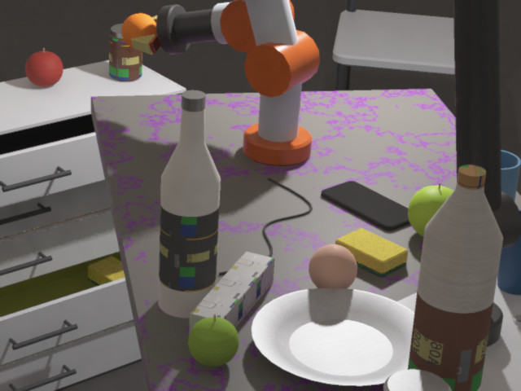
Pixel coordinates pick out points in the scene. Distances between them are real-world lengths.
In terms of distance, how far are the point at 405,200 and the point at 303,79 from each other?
0.862 ft

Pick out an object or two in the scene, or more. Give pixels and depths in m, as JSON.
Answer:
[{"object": "ball", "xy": [333, 267], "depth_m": 1.761}, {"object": "box", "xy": [237, 290], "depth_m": 1.716}]

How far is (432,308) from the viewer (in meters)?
1.477

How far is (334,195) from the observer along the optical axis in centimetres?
206.1

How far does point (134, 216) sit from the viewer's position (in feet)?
6.486

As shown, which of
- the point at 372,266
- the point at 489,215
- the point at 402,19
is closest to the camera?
the point at 489,215

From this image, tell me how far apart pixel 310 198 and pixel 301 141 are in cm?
14.8

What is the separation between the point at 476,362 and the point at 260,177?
70.0 centimetres

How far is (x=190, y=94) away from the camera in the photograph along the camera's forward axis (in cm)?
162.5

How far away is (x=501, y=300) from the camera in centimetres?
180.5

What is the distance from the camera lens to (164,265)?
170.4cm

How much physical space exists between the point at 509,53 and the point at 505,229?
348.1 cm

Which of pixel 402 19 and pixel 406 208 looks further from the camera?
pixel 402 19

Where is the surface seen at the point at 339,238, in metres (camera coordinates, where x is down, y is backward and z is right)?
(0.062, -1.891, 0.115)

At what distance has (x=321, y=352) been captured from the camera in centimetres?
165.6

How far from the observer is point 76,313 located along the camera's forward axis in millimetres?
2779

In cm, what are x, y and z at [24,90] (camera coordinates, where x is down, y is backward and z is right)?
(-22.6, -282.5, -51.0)

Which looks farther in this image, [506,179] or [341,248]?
[506,179]
